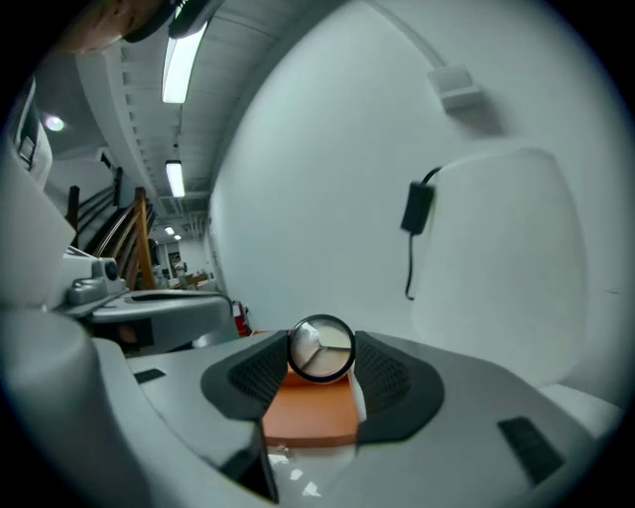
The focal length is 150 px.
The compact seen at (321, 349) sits 8 cm from the camera.
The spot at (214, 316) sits 10 cm from the camera.
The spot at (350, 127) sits 32 cm from the camera.
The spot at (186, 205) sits 253 cm from the camera.
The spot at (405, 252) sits 30 cm from the camera.
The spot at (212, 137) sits 133 cm from the camera.
